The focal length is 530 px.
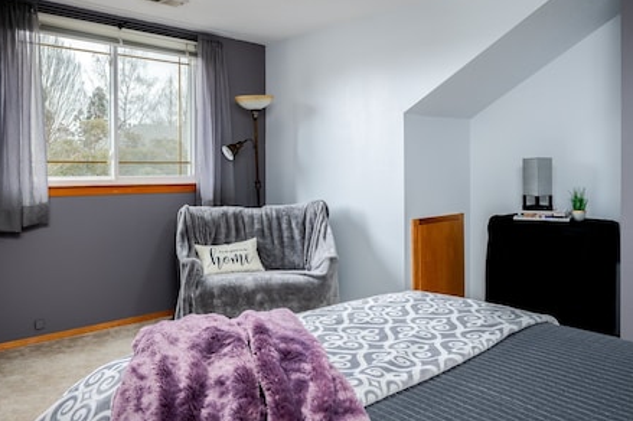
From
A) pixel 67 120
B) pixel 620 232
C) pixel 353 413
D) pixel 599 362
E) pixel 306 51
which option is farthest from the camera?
pixel 306 51

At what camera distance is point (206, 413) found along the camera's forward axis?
1022mm

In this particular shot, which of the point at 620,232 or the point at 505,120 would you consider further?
the point at 505,120

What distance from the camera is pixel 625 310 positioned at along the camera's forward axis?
3096mm

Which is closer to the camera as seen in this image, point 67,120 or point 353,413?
point 353,413

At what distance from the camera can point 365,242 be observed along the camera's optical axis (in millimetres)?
4186

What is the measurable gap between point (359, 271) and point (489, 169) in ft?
4.47

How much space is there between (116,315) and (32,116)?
158cm

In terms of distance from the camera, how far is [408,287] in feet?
13.0

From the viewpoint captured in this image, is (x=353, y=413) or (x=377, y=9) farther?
(x=377, y=9)

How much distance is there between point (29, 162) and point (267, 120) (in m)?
2.15

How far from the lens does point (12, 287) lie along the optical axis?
3532mm

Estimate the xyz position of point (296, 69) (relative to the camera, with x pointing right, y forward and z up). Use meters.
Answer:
(-0.18, 4.68, 1.27)

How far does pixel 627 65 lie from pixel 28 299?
405 cm

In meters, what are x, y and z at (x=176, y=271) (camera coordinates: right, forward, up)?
(-1.15, 4.35, -0.50)

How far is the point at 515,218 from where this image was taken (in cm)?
384

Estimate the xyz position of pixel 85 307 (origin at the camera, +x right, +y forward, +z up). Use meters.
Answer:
(-1.68, 3.87, -0.70)

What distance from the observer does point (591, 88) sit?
3.75m

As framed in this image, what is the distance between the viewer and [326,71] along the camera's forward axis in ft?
14.5

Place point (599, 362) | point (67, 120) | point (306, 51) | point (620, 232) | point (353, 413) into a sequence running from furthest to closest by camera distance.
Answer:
point (306, 51) → point (67, 120) → point (620, 232) → point (599, 362) → point (353, 413)

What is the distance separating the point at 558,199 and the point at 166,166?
307 centimetres

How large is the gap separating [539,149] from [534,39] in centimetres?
86

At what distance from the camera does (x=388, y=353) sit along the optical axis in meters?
1.55
